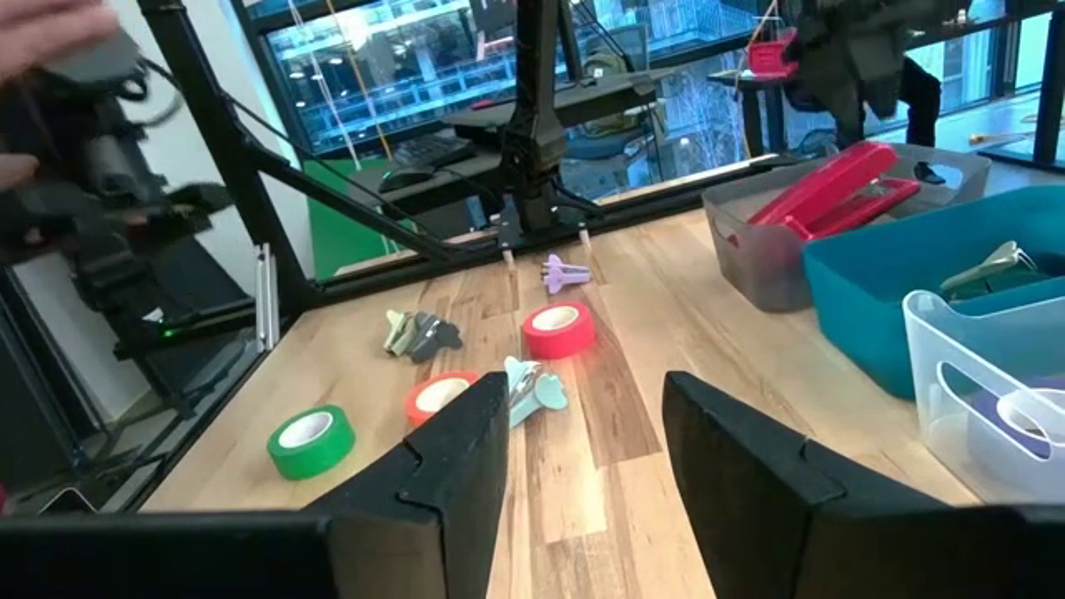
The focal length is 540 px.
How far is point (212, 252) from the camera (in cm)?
338.9
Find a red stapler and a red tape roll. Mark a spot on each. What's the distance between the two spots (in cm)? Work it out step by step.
Red stapler: pixel (841, 197), depth ≈ 47.6 cm
Red tape roll: pixel (559, 325), depth ≈ 49.1 cm
Offset across the image ≈ 27.7 cm
Depth offset = 49.1 − 47.6 = 1.5 cm
Straight-line distance = √(offset across the image² + depth offset²) = √(27.7² + 1.5²) = 27.7 cm
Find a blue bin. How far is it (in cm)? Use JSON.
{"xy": [882, 260], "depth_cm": 40.1}
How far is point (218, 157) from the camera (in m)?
0.68
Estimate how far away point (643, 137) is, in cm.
326.0
